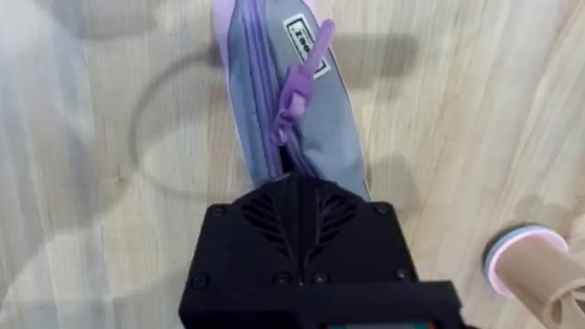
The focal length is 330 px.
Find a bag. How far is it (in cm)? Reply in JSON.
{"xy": [289, 99], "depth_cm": 17.8}
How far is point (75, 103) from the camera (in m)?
0.266
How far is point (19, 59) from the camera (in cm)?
25.3
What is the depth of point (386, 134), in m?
0.289
